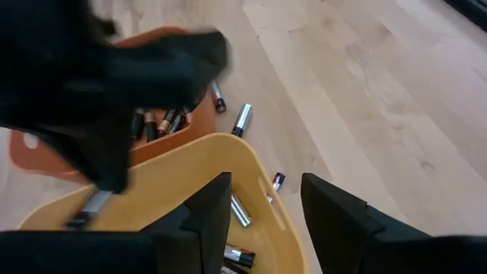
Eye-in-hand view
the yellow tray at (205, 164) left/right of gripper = left
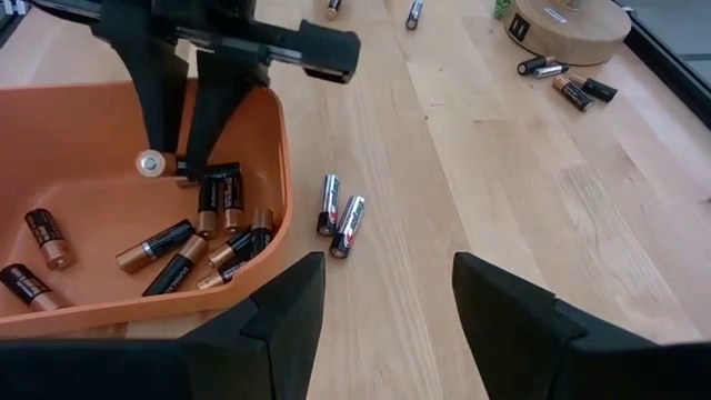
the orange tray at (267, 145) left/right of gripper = left
